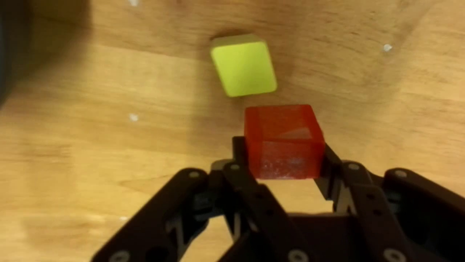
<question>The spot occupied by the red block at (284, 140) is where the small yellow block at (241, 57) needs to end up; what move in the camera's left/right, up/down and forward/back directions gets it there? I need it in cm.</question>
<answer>2.2 right, then 4.4 down, then 0.8 back</answer>
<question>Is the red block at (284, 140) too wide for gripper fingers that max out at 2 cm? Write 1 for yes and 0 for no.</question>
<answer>1</answer>
